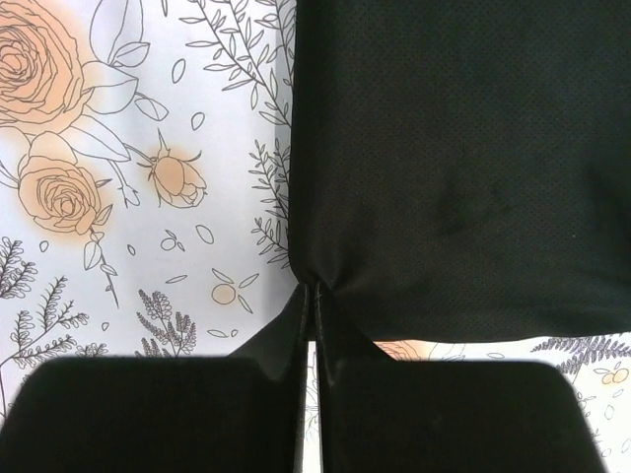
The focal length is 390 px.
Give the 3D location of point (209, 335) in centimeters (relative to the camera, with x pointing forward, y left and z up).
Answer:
(15.7, 4.3, -3.9)

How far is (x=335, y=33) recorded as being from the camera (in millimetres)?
117

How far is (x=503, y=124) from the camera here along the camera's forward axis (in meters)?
0.130

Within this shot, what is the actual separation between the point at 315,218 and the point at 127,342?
0.091m

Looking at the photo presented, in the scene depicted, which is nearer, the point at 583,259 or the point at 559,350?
the point at 583,259

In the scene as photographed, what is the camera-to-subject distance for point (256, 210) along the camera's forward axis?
138mm

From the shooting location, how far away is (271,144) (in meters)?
0.130

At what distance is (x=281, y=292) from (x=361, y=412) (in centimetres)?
12.2

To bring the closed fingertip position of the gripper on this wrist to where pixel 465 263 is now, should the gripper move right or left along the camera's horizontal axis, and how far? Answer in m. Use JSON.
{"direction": "right", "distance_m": 0.059}

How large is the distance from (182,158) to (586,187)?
0.473 ft

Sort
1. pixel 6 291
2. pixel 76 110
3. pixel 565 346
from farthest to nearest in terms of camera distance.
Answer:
1. pixel 565 346
2. pixel 6 291
3. pixel 76 110

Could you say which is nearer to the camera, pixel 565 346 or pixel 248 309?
pixel 248 309

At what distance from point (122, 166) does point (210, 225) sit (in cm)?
3.4

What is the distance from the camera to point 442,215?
0.141 meters

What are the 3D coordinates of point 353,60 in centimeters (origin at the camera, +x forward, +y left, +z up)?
(12.1, -1.2, 5.6)

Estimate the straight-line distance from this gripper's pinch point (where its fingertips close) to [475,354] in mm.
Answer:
83

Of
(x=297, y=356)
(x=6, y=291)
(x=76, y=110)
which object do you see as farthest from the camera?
(x=6, y=291)

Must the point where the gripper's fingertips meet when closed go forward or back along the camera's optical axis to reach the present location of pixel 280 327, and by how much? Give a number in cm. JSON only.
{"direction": "back", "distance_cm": 5.1}

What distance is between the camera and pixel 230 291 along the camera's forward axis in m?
0.150

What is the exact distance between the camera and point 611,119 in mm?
132

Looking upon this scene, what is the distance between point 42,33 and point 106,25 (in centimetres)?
1.9

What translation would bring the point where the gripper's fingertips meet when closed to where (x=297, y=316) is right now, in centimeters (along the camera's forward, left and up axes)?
(-4.3, 0.4, -0.2)

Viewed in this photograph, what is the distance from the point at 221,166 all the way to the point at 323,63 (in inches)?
1.85

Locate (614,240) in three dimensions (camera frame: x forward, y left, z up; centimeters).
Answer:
(14.9, -11.6, 0.0)

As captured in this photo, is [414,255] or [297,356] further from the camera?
[414,255]

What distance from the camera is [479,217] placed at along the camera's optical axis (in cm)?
14.2

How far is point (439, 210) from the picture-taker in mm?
141
